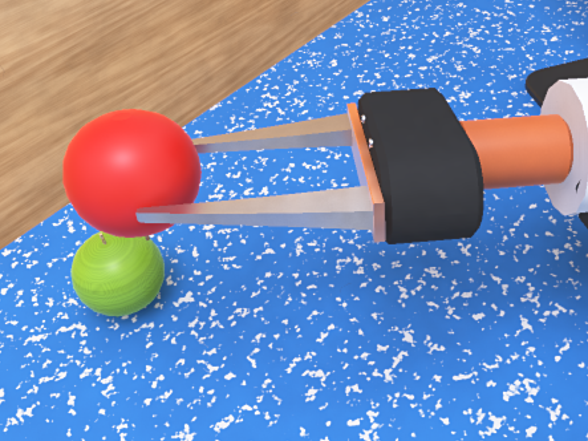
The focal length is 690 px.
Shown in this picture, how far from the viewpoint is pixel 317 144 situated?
0.436 metres

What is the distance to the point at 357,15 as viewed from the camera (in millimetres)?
874

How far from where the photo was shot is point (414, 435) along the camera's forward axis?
18.20 inches

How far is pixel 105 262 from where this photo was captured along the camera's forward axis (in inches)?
20.96

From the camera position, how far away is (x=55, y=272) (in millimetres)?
622

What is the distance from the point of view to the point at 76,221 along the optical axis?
66.7 cm

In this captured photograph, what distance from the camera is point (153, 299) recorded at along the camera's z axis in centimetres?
56.5

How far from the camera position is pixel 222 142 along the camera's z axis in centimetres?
43.3

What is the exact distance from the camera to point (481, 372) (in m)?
0.487
